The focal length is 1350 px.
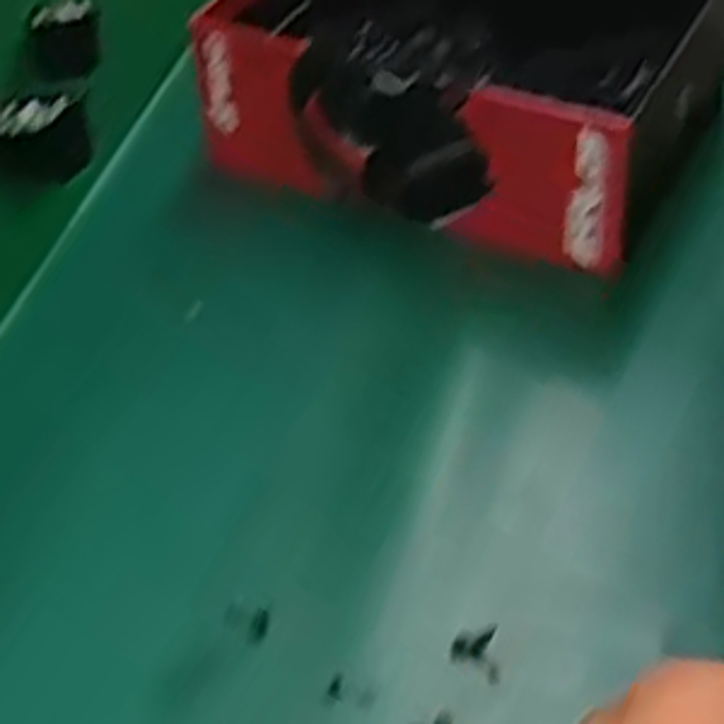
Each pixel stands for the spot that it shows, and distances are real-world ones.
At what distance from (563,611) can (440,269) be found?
0.677 feet

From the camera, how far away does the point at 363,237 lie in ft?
2.201

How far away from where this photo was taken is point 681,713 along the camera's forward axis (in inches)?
9.84

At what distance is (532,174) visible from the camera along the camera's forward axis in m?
0.622

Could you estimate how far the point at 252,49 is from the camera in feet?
2.171

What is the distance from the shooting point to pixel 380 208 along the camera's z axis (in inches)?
26.45

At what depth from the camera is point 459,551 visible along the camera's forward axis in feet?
1.750

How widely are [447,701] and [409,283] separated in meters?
0.239

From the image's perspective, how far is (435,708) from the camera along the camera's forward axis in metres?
0.475

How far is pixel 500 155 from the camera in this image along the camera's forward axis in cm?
62.2

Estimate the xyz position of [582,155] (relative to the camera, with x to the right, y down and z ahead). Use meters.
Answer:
(0.100, -0.094, 0.605)

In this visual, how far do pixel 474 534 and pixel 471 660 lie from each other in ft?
0.211

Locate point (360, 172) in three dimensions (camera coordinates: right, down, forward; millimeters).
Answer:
(-1, -95, 667)

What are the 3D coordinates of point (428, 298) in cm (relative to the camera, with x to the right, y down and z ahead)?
(3.2, -3.1, 65.4)

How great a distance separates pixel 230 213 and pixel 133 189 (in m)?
0.051

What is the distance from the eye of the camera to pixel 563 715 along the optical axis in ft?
1.556
